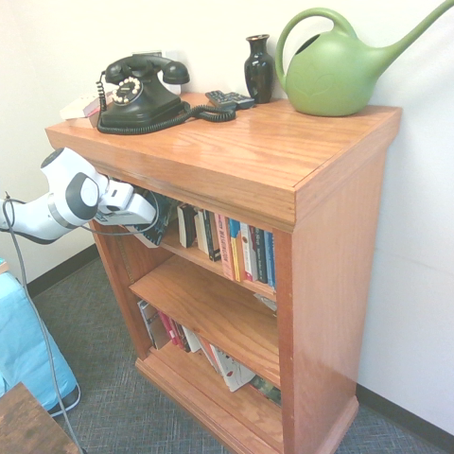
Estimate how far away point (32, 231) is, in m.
0.780
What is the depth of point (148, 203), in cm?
88.3
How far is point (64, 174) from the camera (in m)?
0.770
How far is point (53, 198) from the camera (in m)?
0.752
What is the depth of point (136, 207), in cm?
86.1
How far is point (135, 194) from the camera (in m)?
0.872
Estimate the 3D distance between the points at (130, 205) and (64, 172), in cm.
16.0
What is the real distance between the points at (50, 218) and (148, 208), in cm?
22.3
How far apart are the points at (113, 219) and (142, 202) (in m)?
0.126
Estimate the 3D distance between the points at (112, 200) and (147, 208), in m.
0.083
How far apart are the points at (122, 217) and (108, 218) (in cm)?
5.7
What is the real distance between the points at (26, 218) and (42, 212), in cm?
4.0
